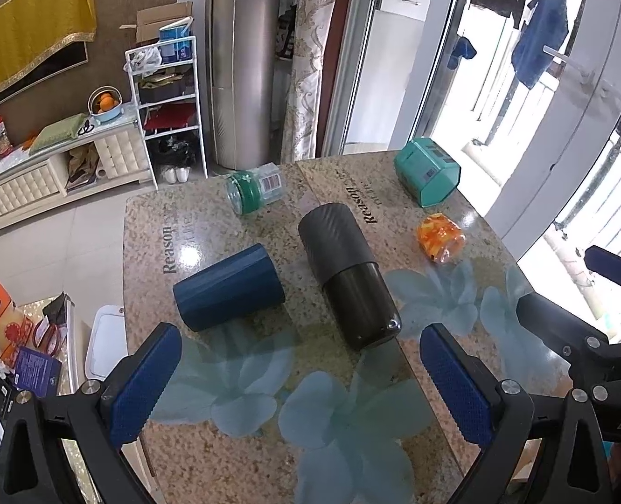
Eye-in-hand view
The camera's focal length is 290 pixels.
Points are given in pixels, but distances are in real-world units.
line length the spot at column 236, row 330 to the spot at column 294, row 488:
19.9 centimetres
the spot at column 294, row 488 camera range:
22.4 centimetres
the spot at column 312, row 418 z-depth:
27.6 centimetres
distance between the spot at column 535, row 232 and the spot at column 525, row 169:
17.5 centimetres
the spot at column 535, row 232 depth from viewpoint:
61.2 centimetres
